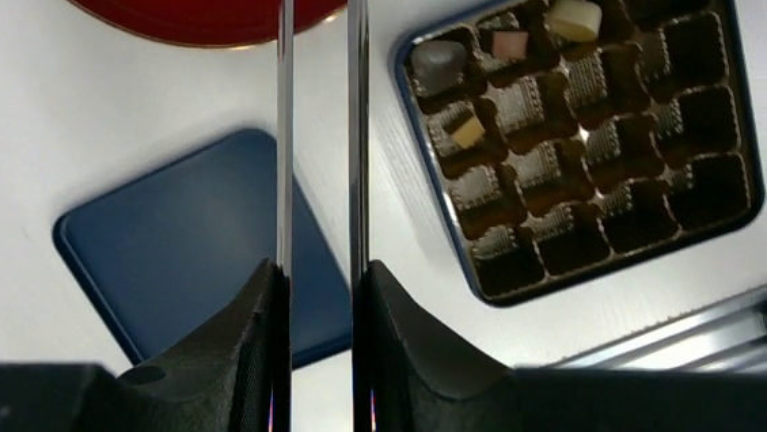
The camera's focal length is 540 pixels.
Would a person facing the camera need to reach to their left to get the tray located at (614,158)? yes
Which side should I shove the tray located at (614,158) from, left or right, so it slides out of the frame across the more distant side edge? right
